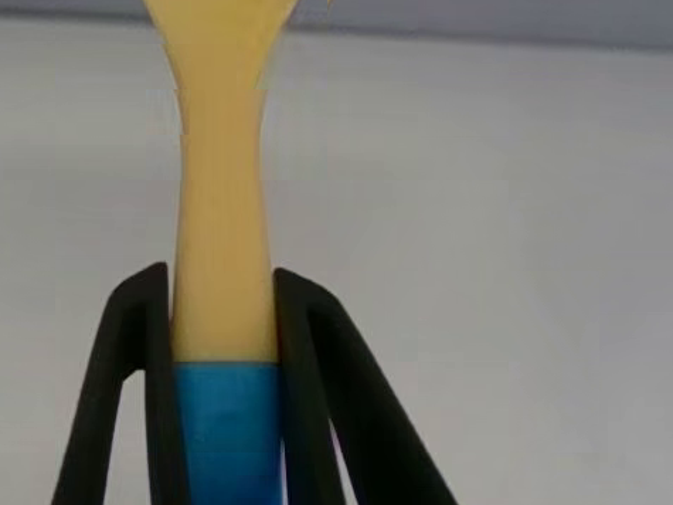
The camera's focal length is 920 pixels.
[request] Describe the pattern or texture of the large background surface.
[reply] Plain and smooth, with no pattern
[request] Depth of the point near (224,102) from the viewer? Use cm. Just the number.
[reply] 11.8
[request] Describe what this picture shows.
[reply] A black two-fingered gripper holds a long tan object with a blue lower section over a plain pale grey surface.
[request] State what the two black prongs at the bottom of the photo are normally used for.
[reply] They are gripper fingers, used for grasping and holding objects.
[request] how far between the point near (224,102) and pixel (235,329)
Use cm. Just the number.
[reply] 2.9
[request] distance camera pixel (235,329)
Use cm. Just the number.
[reply] 11.1
